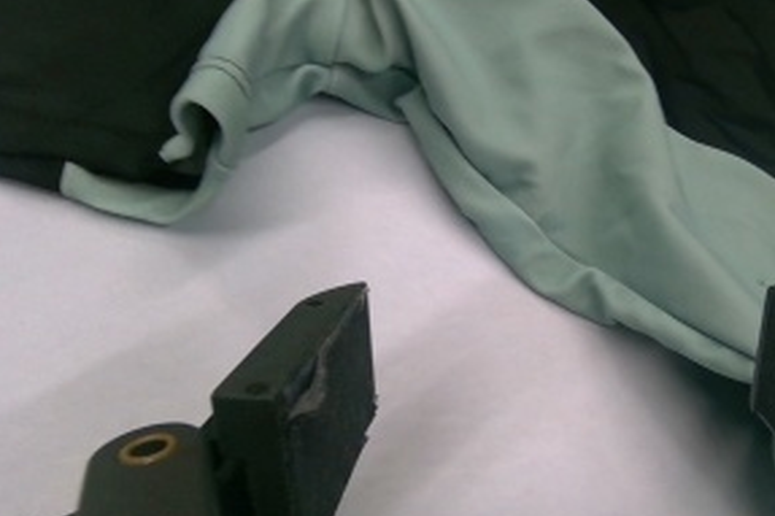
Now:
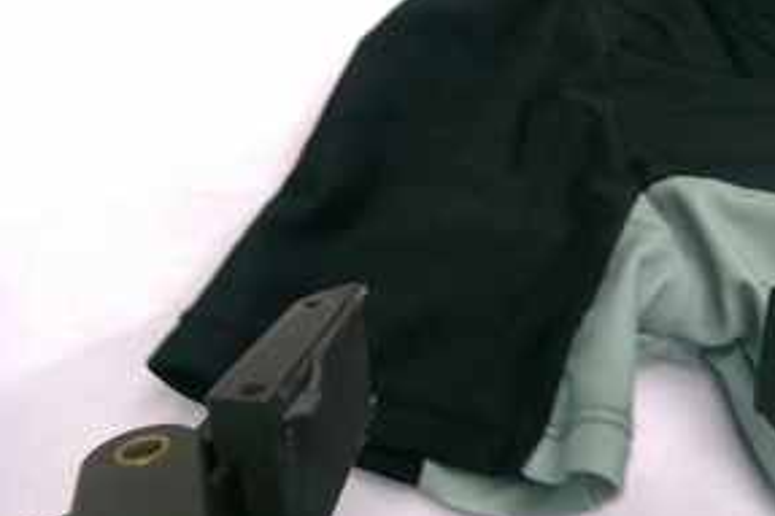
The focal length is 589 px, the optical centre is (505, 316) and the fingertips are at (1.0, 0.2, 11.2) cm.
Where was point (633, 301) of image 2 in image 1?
[267, 2]
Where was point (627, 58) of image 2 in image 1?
out of view
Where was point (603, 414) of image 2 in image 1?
[213, 62]
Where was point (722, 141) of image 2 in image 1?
out of view
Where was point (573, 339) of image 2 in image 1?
[212, 36]
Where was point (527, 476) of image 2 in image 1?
[164, 158]
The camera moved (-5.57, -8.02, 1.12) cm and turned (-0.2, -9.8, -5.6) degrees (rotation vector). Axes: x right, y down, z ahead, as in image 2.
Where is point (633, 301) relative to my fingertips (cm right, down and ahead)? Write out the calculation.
Same point in image 1: (267, 2)
Lens distortion: small
With the camera's turn undone = (267, 2) rotated by (0.2, 9.8, 5.6) degrees = (407, -2)
Shift in y = -2 - 301 = -303 px
Pixels from centre = -2 - 316 = -318 px
Depth = (focal length · move down - pixels from centre · move ahead) / shift = (589 · (-8.02) - (-318) · 1.12) / (-303) = (-4723.78 - (-356.16)) / (-303) = -4367.62 / (-303) = 14.4 cm
Right of the camera = (x - centre x) · depth / focal length = (633 - 505) · 14.4 / 589 = 3.1 cm
Down from the camera = (y - centre y) · depth / focal length = (301 - 316) · 14.4 / 589 = -0.4 cm
From the fingertips = (right, down, depth) - fingertips = (3.1, -0.4, 14.4) - (1.0, 0.2, 11.2) = (2.1, -0.6, 3.2) cm
Is that point where the fingertips would close? no
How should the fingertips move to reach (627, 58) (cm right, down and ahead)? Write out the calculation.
Same point in image 1: out of view, so can't triangulate
Estimated depth ≈ 19.8 cm
Right of the camera ≈ 4.2 cm
Down from the camera ≈ -8.8 cm
From the fingertips = (right, down, depth) - fingertips = (4.2, -8.8, 19.8) - (1.0, 0.2, 11.2) = (3.2, -9.0, 8.6) cm
Is that point where the fingertips would close? no
